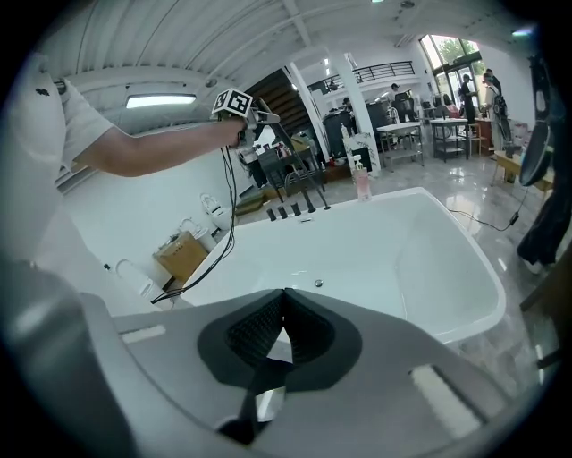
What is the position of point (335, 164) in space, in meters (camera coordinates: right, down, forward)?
(1.042, -1.282, 2.611)

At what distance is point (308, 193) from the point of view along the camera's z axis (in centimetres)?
275.9

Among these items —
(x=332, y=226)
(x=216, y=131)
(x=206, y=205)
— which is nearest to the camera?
(x=216, y=131)

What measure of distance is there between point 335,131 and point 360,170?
2442 millimetres

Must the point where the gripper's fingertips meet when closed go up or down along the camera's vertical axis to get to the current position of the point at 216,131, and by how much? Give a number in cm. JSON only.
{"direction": "up", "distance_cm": 28.9}

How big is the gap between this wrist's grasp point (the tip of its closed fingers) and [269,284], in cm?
109.1

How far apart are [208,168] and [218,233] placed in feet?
5.714

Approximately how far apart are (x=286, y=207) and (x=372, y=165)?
1.747 m

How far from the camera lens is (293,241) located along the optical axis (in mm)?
975

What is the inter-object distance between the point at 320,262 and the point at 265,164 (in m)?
2.856

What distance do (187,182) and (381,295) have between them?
12.307 feet

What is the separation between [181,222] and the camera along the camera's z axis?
2257 millimetres

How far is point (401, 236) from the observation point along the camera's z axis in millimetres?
672

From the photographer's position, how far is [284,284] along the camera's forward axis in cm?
103.0

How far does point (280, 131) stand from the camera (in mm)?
405

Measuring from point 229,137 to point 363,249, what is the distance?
2.972ft

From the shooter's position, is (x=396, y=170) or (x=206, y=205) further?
(x=206, y=205)

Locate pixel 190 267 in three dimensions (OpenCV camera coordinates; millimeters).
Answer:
(-1466, 661, 1779)

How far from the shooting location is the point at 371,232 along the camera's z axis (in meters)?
0.743

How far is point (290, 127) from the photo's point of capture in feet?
12.761

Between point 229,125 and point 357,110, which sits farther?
point 357,110

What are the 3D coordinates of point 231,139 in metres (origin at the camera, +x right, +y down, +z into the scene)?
(-0.150, -0.234, 0.317)

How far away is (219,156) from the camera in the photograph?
3491mm

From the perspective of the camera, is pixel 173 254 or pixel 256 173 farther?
pixel 256 173

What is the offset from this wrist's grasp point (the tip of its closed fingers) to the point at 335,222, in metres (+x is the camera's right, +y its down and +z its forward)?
(0.315, -0.070, 0.703)

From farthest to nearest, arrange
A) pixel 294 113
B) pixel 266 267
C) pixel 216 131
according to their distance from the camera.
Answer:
pixel 294 113 → pixel 266 267 → pixel 216 131

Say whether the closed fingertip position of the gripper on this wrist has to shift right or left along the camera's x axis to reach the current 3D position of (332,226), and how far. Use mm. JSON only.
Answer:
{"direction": "right", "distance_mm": 303}
